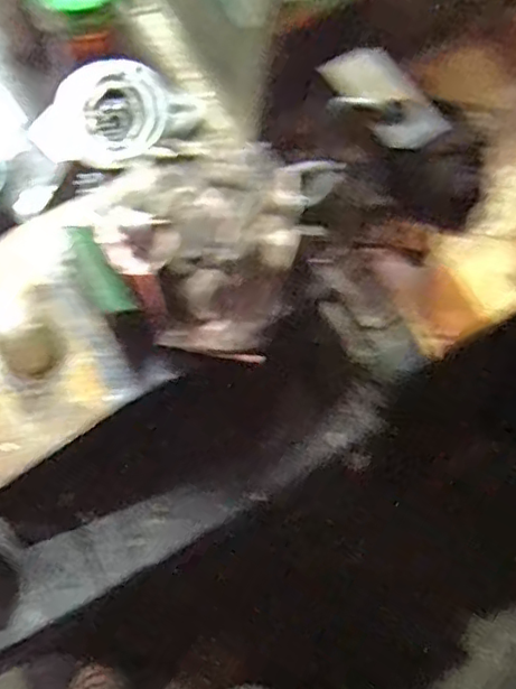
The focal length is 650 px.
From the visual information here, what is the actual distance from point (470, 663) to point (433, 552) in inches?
9.13

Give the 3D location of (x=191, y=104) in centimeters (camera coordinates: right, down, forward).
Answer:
(-6.4, -22.2, 63.2)

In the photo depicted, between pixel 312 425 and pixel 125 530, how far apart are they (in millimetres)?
202

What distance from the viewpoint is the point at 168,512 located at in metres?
0.575

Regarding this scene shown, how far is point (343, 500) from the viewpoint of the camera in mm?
1459

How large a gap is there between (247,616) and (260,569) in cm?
10.5

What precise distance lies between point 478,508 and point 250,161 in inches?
44.95

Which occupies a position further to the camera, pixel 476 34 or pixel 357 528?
pixel 357 528

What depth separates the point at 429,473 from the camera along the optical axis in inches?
58.19

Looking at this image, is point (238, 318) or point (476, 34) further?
point (476, 34)

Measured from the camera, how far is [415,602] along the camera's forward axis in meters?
1.400

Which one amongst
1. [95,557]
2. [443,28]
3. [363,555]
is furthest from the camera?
[363,555]

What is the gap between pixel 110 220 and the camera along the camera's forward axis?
53.5 cm

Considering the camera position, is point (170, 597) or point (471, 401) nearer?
point (170, 597)

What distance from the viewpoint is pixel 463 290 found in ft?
2.256

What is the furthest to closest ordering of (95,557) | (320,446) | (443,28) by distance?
1. (443,28)
2. (320,446)
3. (95,557)

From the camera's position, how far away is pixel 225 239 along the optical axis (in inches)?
19.44

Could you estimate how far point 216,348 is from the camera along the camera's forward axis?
1.670 ft

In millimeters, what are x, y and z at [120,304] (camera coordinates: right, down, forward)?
(-102, -29, 478)

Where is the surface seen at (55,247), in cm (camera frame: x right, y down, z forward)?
(-16.7, -7.9, 53.3)

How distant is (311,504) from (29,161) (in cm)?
100.6

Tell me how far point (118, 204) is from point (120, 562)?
1.024 feet

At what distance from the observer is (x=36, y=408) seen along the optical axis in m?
0.502
